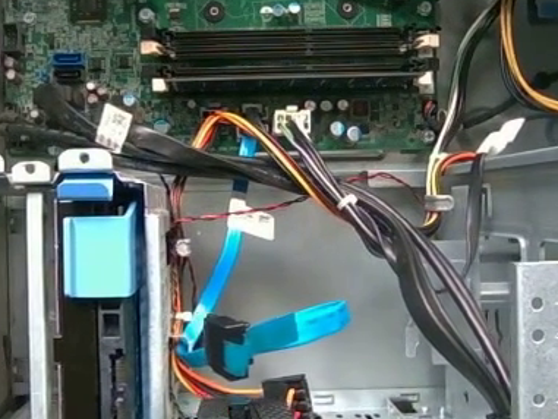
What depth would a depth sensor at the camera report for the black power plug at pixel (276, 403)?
around 16 centimeters
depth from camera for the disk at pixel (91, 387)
around 19 centimeters
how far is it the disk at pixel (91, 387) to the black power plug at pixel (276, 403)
around 7 centimeters
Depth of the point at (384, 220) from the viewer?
around 28 centimeters
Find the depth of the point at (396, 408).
around 33 centimeters
